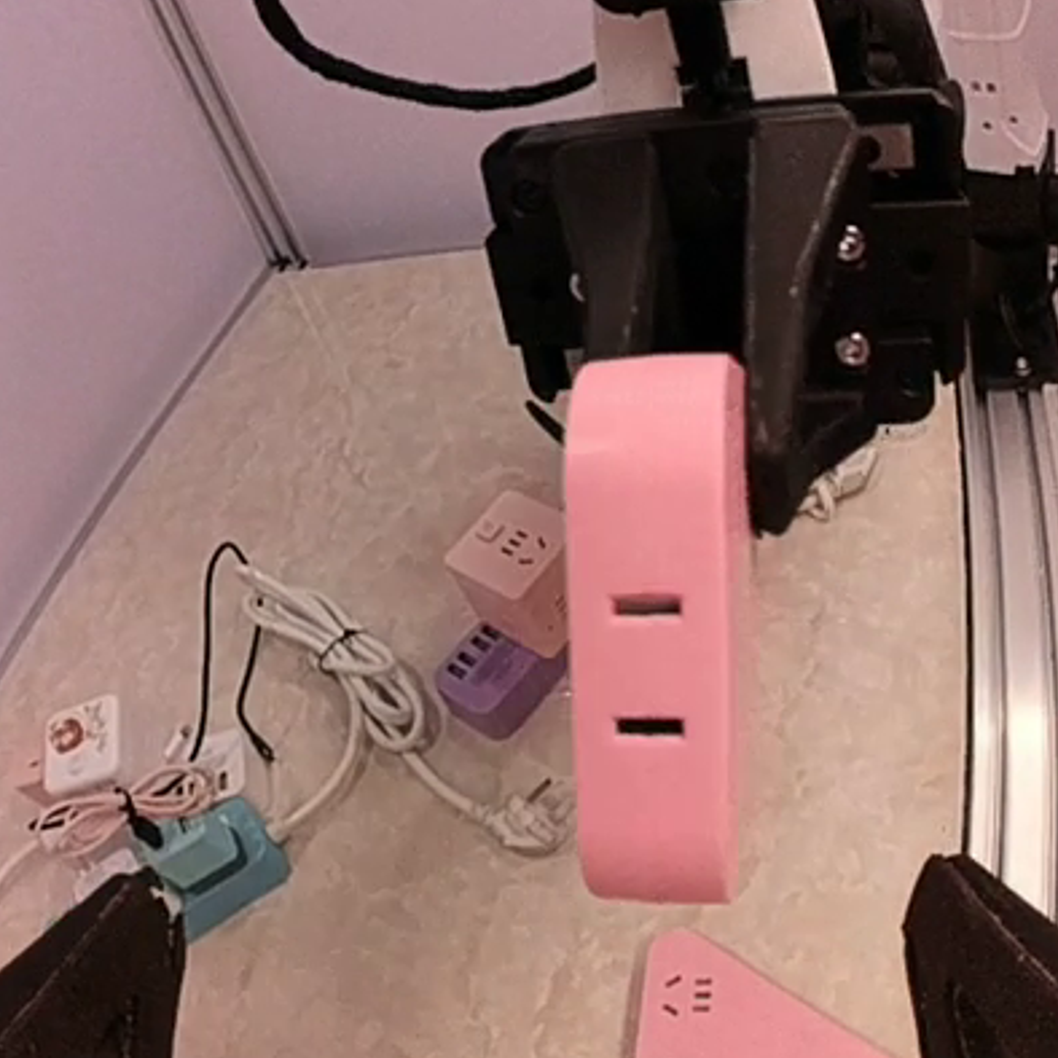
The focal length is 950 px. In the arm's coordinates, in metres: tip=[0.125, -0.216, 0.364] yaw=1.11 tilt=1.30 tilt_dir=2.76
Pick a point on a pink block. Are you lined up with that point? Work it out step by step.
Pink block: at (659, 519)
Going straight down, the gripper lands: below the image
Error right in the image ≈ 0.021 m
Error up in the image ≈ 0.030 m
Image right, in the arm's axes = (cos(yaw), sin(yaw)) = (cos(1.11), sin(1.11)) = (0.445, 0.896)
Image up, in the arm's axes = (-sin(yaw), cos(yaw)) = (-0.896, 0.445)
Move = error right * image right + error up * image up = 0.021 * (0.445, 0.896) + 0.030 * (-0.896, 0.445) = (-0.018, 0.032) m
Target = tip + move = (0.125, -0.216) + (-0.018, 0.032) = (0.107, -0.184) m
Length of the move = sqrt((-0.018)^2 + 0.032^2) = 0.037 m
Lined up (within 0.02 m)? 0.037 >= 0.02, so no
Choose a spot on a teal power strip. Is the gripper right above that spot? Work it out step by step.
Teal power strip: at (216, 857)
Going straight down, the gripper lands: below the image
Error right in the image ≈ -0.259 m
Error up in the image ≈ 0.162 m
Image right, in the arm's axes = (cos(yaw), sin(yaw)) = (cos(1.11), sin(1.11)) = (0.445, 0.896)
Image up, in the arm's axes = (-sin(yaw), cos(yaw)) = (-0.896, 0.445)
Move = error right * image right + error up * image up = -0.259 * (0.445, 0.896) + 0.162 * (-0.896, 0.445) = (-0.260, -0.160) m
Target = tip + move = (0.125, -0.216) + (-0.260, -0.160) = (-0.135, -0.376) m
Length of the move = sqrt((-0.260)^2 + (-0.160)^2) = 0.305 m
Lined up (within 0.02 m)? 0.305 >= 0.02, so no
